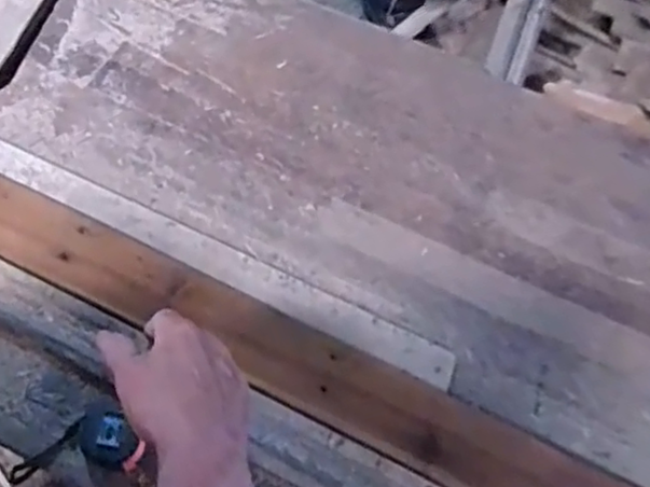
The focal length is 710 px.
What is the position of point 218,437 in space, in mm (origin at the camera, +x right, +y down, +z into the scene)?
(-64, 110, 416)

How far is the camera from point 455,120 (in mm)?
968

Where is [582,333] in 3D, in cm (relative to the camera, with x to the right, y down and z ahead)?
(27.5, 9.4, 92.1)

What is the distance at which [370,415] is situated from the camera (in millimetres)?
776

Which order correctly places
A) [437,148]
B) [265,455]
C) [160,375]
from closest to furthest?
1. [160,375]
2. [265,455]
3. [437,148]

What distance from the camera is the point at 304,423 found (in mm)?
749

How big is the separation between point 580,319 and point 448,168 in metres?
0.222

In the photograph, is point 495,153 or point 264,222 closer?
point 264,222

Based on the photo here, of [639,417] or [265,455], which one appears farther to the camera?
[639,417]

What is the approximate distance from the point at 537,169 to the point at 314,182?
288 millimetres

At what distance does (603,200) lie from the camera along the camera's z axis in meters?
1.001

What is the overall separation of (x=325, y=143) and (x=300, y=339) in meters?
0.266

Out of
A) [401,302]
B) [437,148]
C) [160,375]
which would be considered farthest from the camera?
[437,148]

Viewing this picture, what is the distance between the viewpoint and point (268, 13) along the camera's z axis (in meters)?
0.966

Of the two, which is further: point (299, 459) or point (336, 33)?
point (336, 33)

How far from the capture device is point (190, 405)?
425 millimetres

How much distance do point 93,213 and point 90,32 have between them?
0.894 ft

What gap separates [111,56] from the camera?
0.885 metres

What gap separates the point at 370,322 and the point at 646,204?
0.410 meters

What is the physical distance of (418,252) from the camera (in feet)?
2.964

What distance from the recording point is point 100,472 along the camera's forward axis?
0.678 m

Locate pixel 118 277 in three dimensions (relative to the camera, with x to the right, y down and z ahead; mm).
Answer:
(-227, 38, 756)

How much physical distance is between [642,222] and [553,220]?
0.112 metres
